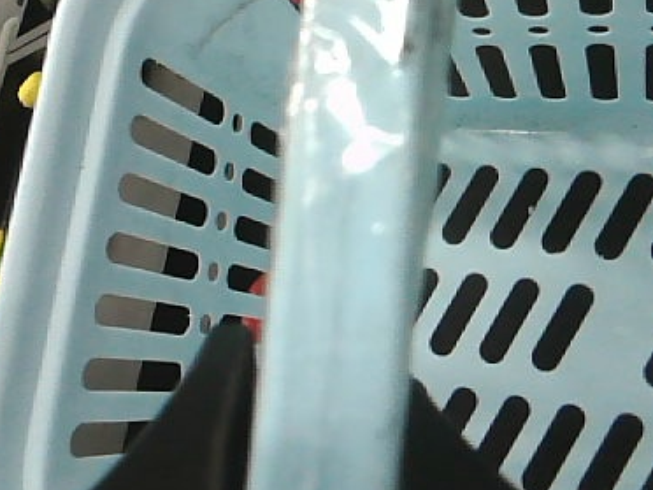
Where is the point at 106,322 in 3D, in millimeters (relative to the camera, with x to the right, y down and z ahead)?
(-64, 22, 253)

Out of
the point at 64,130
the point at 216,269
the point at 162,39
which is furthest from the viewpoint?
the point at 216,269

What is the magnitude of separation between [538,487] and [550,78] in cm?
13.7

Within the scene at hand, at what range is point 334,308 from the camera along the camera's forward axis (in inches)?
3.23

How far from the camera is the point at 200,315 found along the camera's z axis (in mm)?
293

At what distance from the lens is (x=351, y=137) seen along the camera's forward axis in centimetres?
8.5

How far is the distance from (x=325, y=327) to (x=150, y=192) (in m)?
0.19

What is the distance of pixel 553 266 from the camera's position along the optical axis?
315 millimetres

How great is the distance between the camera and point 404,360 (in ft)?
0.27

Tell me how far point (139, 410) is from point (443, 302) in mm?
123

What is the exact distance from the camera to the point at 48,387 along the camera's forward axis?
21.4 cm

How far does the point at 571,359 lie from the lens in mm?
309

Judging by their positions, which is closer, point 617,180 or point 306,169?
point 306,169

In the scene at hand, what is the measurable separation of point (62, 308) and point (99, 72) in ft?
0.20

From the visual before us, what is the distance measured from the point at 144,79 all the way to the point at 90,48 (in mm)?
26

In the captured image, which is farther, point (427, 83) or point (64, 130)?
point (64, 130)

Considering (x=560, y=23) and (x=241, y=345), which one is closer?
(x=241, y=345)

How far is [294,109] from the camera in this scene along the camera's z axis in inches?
3.45

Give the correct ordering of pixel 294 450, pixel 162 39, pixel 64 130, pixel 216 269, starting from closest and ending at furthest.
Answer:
pixel 294 450, pixel 64 130, pixel 162 39, pixel 216 269

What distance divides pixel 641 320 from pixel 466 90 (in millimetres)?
98

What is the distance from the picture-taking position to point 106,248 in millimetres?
234

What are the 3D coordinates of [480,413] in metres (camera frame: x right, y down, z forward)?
(0.053, 0.059, 0.316)

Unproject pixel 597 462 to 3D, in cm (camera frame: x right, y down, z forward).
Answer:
(8.9, 7.1, 30.3)
